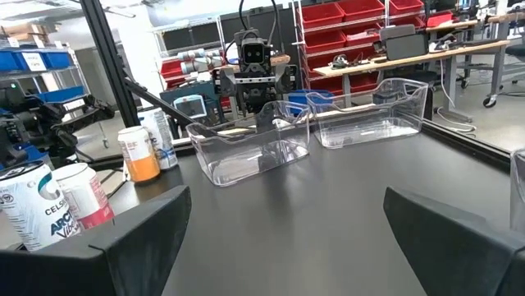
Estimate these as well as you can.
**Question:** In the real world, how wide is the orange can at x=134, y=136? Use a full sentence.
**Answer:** Width-wise, the orange can at x=134, y=136 comes in at 6.5 centimeters.

